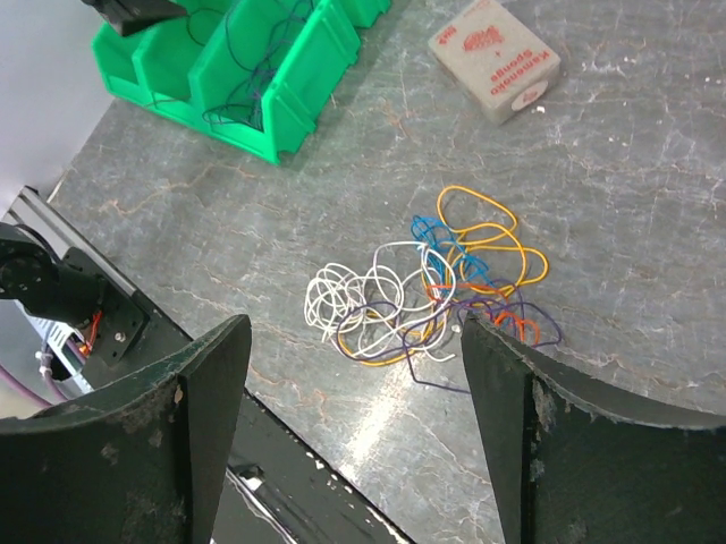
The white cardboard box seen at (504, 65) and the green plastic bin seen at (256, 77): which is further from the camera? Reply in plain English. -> the green plastic bin
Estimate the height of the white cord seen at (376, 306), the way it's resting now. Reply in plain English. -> It's 0.020 m tall.
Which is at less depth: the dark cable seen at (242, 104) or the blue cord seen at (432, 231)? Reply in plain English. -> The blue cord is the nearer one.
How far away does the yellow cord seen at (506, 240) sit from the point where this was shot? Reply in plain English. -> 0.358 m or so.
